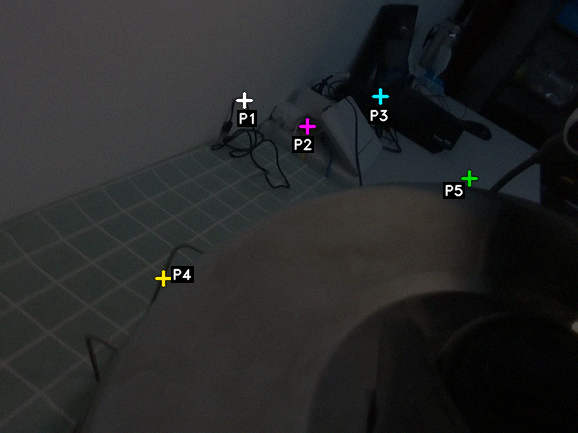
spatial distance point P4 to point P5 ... 1.12 m
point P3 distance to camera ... 1.63 m
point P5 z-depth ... 1.52 m
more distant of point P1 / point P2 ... point P2
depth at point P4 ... 0.63 m
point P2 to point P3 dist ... 0.55 m
